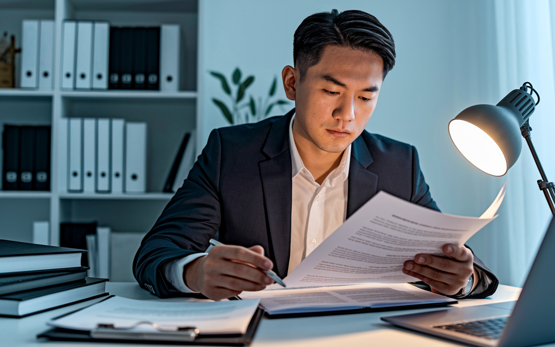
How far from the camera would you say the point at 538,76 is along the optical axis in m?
1.83

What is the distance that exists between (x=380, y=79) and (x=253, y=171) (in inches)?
17.6

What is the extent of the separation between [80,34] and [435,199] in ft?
7.16

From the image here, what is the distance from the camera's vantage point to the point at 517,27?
199cm

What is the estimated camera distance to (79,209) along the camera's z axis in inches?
91.9

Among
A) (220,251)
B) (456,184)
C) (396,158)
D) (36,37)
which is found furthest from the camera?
(456,184)

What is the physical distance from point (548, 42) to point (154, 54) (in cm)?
184

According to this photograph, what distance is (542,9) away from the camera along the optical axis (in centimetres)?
184

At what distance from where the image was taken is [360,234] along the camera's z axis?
2.06 feet

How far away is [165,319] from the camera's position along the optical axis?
56 cm

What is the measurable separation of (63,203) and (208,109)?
3.12 ft

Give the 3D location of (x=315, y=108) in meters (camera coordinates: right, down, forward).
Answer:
(0.11, -0.18, 1.12)

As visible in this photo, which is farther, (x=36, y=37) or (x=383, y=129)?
(x=383, y=129)

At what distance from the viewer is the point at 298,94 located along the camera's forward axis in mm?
1211

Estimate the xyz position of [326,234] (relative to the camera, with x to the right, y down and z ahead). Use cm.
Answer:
(15, 18, 124)

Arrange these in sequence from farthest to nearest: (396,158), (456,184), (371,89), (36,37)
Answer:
1. (456,184)
2. (36,37)
3. (396,158)
4. (371,89)

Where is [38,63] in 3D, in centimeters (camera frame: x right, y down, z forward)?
(-119, -55, 203)

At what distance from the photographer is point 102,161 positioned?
2029mm

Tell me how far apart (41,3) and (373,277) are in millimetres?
2366

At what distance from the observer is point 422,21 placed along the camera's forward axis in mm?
2555

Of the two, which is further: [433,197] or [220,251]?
[433,197]

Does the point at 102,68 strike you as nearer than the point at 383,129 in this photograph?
Yes

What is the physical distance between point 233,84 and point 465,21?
4.82 ft
